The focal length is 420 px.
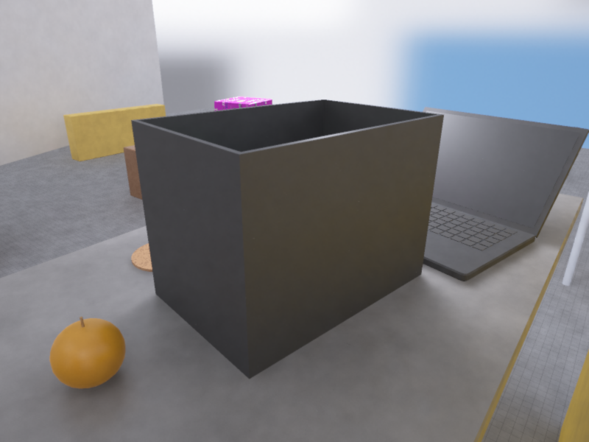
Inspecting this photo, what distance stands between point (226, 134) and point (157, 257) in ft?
0.57

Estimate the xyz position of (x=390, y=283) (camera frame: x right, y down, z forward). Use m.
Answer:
(0.123, 0.081, 0.541)

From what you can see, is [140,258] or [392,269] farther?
[140,258]

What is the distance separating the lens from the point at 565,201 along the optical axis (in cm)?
87.3

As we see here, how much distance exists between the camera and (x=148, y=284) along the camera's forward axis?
22.16 inches

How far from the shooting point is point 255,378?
0.41m

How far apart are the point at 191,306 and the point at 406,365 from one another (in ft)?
0.78

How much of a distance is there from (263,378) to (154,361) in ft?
0.38

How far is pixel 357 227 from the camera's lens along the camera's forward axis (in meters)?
0.46

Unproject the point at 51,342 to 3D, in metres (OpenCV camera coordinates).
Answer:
(-0.261, 0.131, 0.453)

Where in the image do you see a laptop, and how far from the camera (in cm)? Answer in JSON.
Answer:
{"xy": [493, 188], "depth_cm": 75.7}

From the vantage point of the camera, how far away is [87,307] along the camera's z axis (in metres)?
0.51

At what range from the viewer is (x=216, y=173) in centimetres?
35.3

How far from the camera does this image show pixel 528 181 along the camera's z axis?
72.1 cm

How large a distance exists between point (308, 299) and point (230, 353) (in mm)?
94

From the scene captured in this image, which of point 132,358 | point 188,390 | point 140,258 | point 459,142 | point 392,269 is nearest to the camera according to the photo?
point 188,390

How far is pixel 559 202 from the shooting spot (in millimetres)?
864

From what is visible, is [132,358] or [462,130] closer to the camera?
[132,358]
